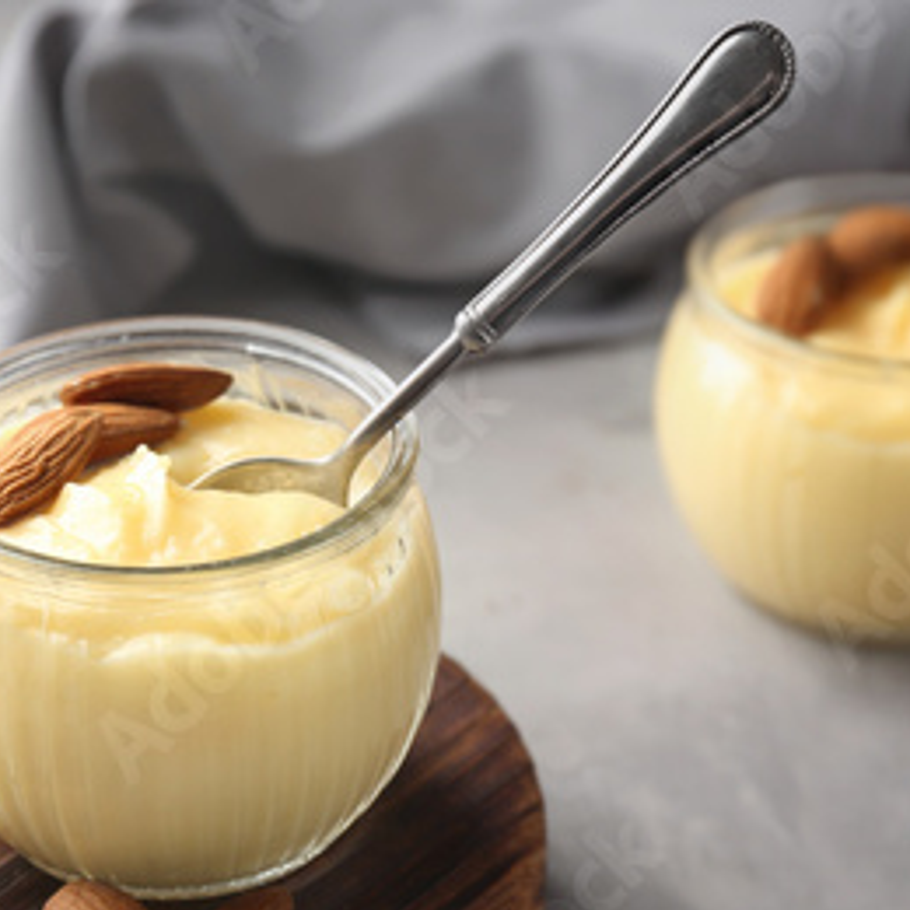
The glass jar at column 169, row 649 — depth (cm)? 37.7 centimetres
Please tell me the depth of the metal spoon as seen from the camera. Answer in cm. 38.6 centimetres
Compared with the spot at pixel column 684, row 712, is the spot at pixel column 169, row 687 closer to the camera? yes
